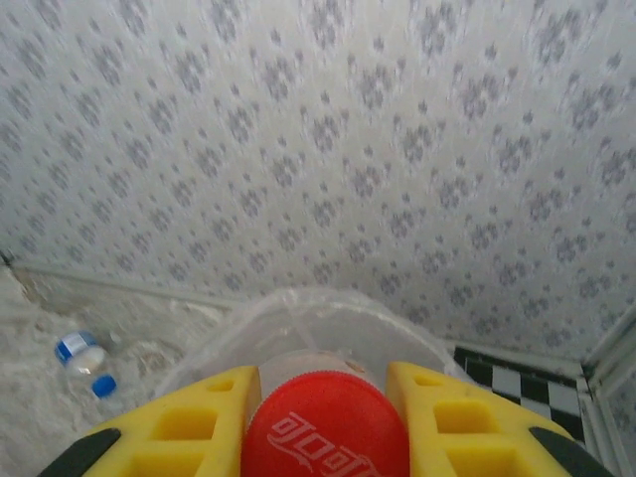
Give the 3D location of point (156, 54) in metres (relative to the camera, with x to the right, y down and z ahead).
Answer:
(-0.202, -0.230, 0.478)

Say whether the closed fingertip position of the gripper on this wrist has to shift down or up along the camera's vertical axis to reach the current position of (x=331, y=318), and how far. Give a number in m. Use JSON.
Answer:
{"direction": "down", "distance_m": 0.047}

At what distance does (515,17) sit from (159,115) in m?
0.446

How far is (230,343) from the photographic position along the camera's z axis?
0.342 metres

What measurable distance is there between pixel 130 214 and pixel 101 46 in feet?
0.935

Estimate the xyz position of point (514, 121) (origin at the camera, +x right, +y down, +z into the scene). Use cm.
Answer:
(22.2, -13.3, 43.8)

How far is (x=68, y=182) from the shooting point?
664mm

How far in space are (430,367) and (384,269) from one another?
29.0 centimetres

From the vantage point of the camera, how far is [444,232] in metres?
0.558

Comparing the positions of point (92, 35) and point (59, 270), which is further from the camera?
point (59, 270)

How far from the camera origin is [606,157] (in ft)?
1.444

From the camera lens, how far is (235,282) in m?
0.741

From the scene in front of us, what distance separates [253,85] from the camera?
479 millimetres

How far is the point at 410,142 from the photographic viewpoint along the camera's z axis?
1.582ft

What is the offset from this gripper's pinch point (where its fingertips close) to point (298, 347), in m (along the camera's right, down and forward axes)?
(-0.024, 0.082, 0.328)

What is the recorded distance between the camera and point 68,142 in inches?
23.80

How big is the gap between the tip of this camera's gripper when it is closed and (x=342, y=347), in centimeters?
33.7

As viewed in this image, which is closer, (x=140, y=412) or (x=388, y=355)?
(x=140, y=412)

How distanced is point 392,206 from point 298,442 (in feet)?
1.641

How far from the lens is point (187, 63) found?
47.8cm

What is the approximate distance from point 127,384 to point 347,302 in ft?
1.448

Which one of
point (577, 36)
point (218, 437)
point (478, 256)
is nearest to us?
point (218, 437)

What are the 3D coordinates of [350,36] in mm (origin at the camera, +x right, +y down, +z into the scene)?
(34, -220, 418)

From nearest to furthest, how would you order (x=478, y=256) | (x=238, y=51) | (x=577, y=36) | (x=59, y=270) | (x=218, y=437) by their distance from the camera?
1. (x=218, y=437)
2. (x=577, y=36)
3. (x=238, y=51)
4. (x=478, y=256)
5. (x=59, y=270)

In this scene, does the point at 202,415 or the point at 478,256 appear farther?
the point at 478,256

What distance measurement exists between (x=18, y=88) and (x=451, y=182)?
629 millimetres

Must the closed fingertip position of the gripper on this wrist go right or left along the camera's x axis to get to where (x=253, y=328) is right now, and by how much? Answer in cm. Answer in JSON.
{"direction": "left", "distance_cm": 6.3}
